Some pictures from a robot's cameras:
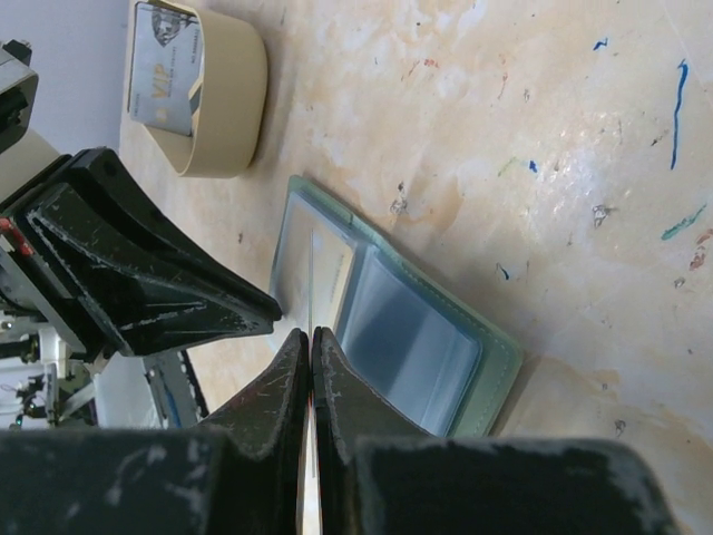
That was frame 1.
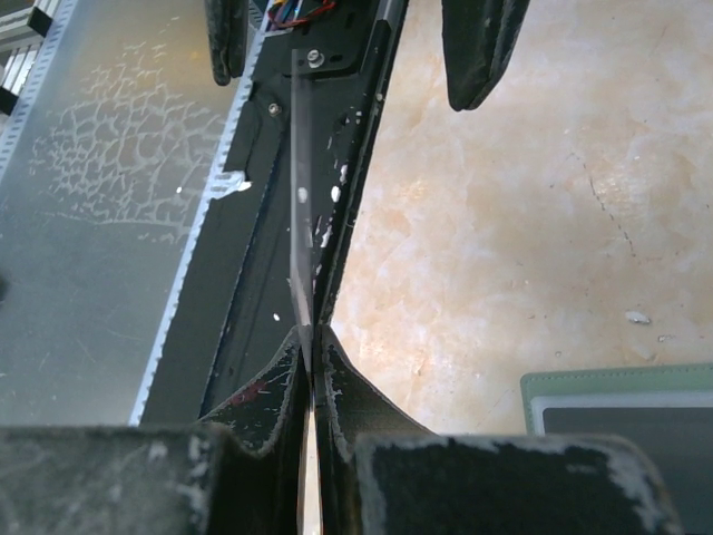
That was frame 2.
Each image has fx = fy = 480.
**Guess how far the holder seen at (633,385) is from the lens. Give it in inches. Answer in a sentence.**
Along the camera's viewing axis, the holder seen at (633,385) is 8.8 inches out.

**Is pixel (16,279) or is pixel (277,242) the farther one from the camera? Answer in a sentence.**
From the camera's viewpoint, the farther of pixel (16,279) and pixel (277,242) is pixel (16,279).

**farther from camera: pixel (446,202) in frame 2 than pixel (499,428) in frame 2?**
Yes.

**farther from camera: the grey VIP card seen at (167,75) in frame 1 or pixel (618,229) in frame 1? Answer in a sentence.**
Checking the grey VIP card seen at (167,75) in frame 1 against pixel (618,229) in frame 1, the farther from the camera turns out to be the grey VIP card seen at (167,75) in frame 1.

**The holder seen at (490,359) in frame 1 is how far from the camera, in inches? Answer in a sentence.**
The distance between the camera and the holder seen at (490,359) in frame 1 comes out to 6.1 inches.

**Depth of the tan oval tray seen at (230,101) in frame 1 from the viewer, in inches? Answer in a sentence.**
The tan oval tray seen at (230,101) in frame 1 appears at a camera distance of 10.8 inches.

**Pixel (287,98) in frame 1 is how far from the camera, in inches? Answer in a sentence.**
The z-distance from the camera to pixel (287,98) in frame 1 is 10.9 inches.

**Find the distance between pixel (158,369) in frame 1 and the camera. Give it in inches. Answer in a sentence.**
The camera sees pixel (158,369) in frame 1 at a depth of 21.1 inches.

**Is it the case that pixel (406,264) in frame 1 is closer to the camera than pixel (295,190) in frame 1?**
Yes.

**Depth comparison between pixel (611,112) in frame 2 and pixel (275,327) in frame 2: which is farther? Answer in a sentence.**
Of pixel (611,112) in frame 2 and pixel (275,327) in frame 2, the one farther from the camera is pixel (275,327) in frame 2.

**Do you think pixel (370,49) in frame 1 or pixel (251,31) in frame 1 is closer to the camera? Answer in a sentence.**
Between pixel (370,49) in frame 1 and pixel (251,31) in frame 1, the one closer to the camera is pixel (370,49) in frame 1.

